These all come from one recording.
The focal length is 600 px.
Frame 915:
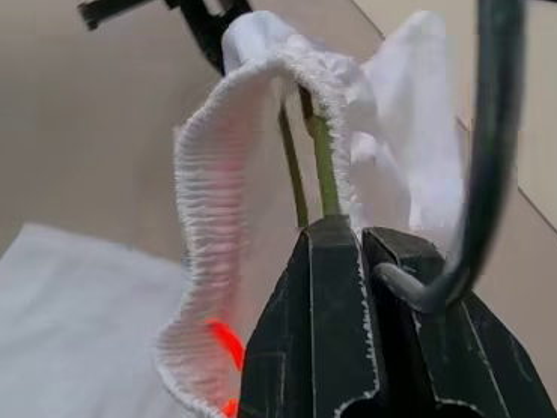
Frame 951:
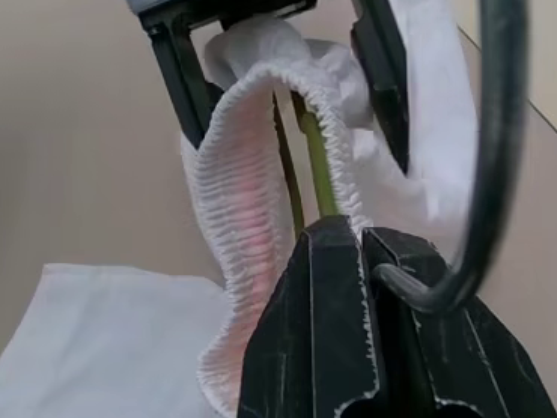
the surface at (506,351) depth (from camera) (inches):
2.5
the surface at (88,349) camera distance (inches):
12.2
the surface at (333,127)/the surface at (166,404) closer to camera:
surface at (333,127)
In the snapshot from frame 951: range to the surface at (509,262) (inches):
12.7
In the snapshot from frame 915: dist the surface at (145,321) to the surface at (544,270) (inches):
9.0
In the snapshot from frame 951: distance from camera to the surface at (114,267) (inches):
13.0
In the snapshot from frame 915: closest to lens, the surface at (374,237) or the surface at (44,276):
surface at (374,237)
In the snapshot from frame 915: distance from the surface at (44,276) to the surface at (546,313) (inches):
10.7
